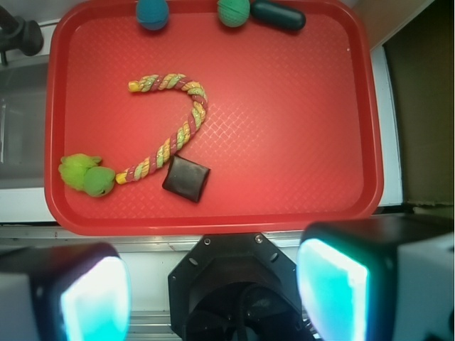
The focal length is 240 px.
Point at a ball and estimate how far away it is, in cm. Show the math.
Position in the image: (234, 11)
Endpoints: (217, 13), (249, 13)
Size in the image = 249 - 217 = 32 px
Actual size ≈ 3.8 cm
Distance = focal length · actual size / size in the image = 240 · 3.8 / 32 = 28.5 cm
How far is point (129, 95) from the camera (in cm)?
29.0
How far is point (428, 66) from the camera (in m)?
0.25
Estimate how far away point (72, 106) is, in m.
0.29
